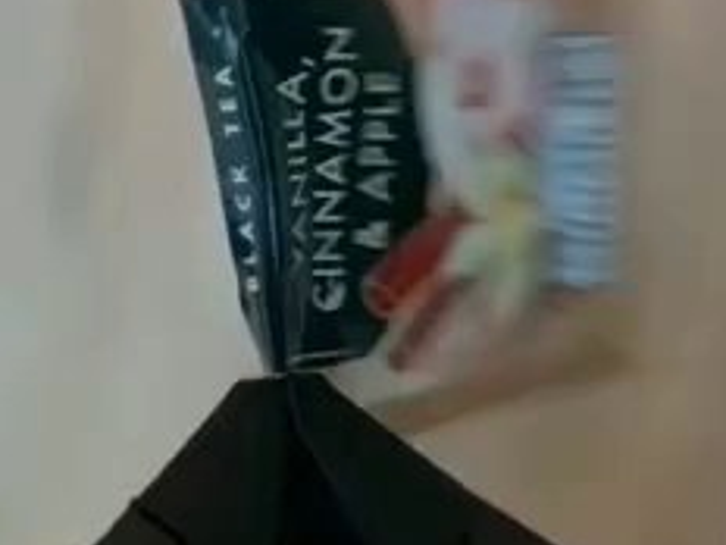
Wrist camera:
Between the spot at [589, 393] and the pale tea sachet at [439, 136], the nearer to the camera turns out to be the pale tea sachet at [439, 136].
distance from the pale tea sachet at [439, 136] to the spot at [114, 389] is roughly 8.3 centimeters
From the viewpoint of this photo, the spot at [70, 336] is 17.5 centimeters away.
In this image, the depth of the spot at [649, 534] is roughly 15.2 centimeters.
